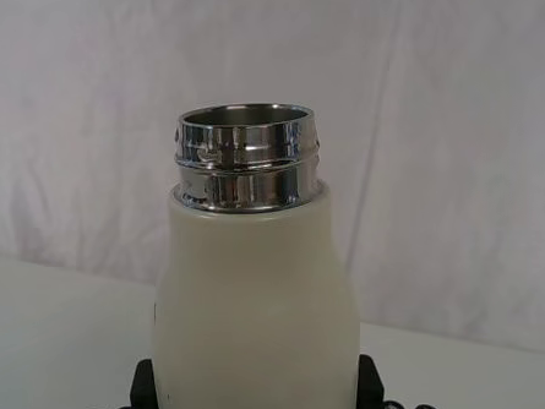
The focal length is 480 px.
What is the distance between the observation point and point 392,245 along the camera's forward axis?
1.545ft

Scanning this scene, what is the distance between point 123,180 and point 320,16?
0.917 ft

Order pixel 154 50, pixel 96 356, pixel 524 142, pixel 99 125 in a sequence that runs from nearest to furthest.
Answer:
pixel 96 356 → pixel 524 142 → pixel 154 50 → pixel 99 125

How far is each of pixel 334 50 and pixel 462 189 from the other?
0.17m

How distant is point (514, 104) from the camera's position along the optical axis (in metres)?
0.41

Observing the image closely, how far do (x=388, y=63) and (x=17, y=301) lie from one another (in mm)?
418

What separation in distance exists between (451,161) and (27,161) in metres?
0.48

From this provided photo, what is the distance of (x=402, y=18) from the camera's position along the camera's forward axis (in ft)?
1.34

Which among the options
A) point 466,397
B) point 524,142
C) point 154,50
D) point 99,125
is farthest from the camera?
point 99,125

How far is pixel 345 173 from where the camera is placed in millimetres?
463

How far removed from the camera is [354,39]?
0.42 metres

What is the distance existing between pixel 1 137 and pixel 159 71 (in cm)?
24.6

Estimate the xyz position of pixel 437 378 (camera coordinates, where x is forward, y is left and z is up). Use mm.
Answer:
(366, -123, -131)

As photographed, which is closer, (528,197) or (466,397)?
(466,397)

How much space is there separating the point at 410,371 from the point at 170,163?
313 millimetres

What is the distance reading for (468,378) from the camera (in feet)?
1.20

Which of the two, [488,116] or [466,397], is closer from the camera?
[466,397]

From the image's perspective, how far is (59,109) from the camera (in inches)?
21.29

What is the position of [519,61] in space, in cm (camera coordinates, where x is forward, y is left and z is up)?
(39.6, -19.4, 11.2)

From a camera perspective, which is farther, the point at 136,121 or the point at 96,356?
the point at 136,121

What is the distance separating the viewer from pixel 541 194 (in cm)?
42.0

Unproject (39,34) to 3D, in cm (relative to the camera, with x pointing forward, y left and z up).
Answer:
(51.8, 25.7, 18.8)

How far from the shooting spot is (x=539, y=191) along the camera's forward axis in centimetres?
42.0
